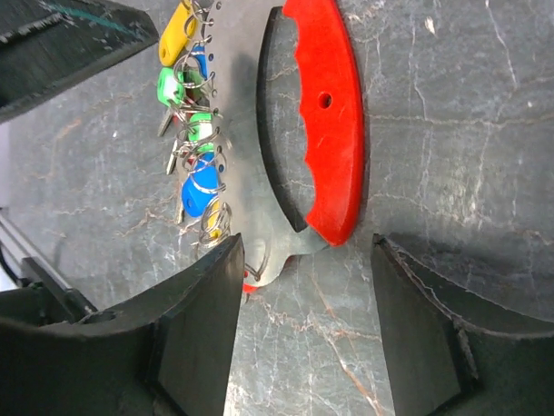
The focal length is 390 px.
> From the camera's view, does putting your hand on the left side of the red grip and pushing move the red grip toward the yellow key at 176,36?
No
> For a time-of-flight sensor at the lens, would the red grip or the yellow key at 176,36 return its echo later? Answer the yellow key at 176,36 or the red grip.
The yellow key
> To slide the red grip away from the yellow key at 176,36, which way do I push it, right or left, from the camera's view?
Right
> Suppose a cable pulls the yellow key at 176,36 and the red grip toward the lens at the same speed. Does the red grip arrive first?
Yes
